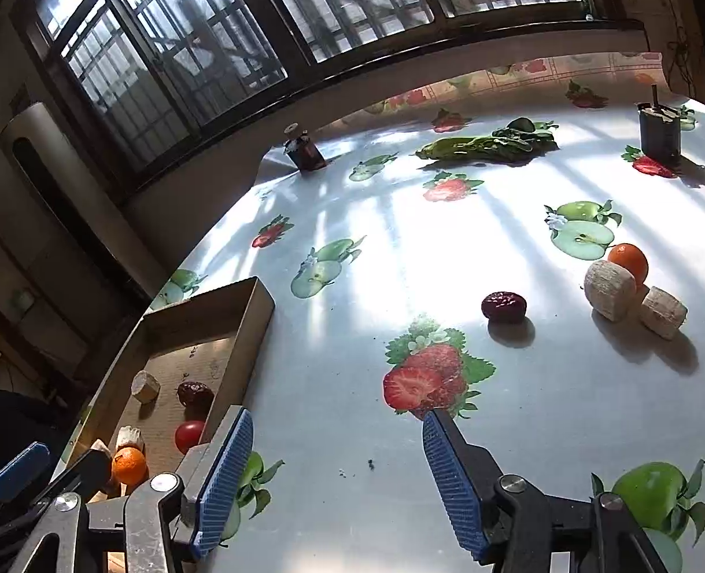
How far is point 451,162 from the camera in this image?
0.458 meters

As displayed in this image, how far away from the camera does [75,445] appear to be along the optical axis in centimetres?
27.0

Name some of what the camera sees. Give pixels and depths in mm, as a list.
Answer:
- pale chunk (609,291): 179 mm
- small orange (629,262): 186 mm
- dark red fruit (504,307): 224 mm

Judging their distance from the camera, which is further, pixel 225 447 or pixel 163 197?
pixel 163 197

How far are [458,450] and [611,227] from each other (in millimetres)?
278

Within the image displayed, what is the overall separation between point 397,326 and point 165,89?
5.887 feet

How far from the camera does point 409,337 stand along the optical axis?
0.261 m

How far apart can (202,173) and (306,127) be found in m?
0.606

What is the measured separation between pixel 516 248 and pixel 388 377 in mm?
158

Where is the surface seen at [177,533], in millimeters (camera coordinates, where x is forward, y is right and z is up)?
(56, -38, -53)

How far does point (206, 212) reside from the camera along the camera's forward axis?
5.734 feet

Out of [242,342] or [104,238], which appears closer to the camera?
[242,342]

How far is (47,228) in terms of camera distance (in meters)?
1.406

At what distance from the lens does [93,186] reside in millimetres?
1564

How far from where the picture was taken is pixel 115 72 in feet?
4.449

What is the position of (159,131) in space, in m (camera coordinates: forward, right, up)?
(1.686, -1.086, 0.919)

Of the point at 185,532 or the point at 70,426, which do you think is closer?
the point at 185,532

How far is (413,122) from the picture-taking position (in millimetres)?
639
